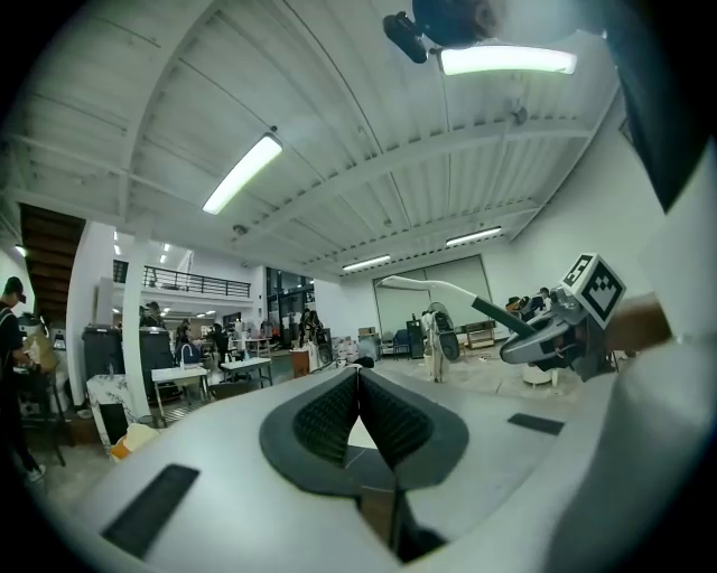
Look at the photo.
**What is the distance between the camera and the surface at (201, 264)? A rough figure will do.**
Approx. 549 centimeters.

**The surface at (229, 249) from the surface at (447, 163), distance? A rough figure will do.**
Approx. 370 centimeters.

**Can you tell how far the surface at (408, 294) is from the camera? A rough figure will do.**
Approx. 506 centimeters.

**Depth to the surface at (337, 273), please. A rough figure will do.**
Approx. 535 centimeters.

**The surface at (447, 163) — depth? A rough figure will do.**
Approx. 171 centimeters.

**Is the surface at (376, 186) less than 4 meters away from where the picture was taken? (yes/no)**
Yes.

